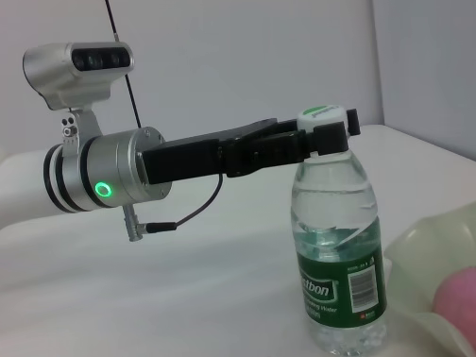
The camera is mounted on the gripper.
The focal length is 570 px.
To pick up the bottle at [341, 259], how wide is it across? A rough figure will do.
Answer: 56 millimetres.
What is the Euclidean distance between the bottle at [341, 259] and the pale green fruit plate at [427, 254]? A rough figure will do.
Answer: 104 millimetres.
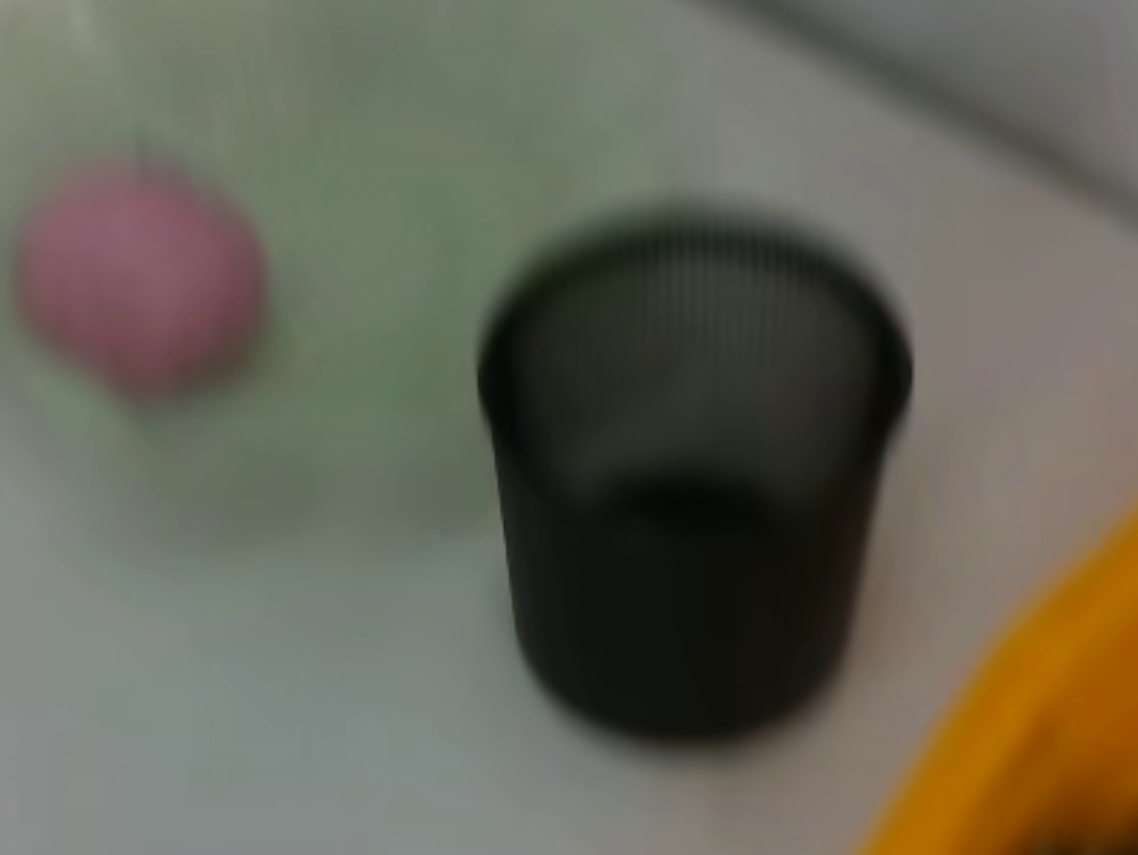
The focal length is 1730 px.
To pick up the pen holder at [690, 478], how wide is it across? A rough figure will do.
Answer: 76 millimetres.
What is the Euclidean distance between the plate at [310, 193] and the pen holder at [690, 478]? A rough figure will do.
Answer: 164 millimetres.
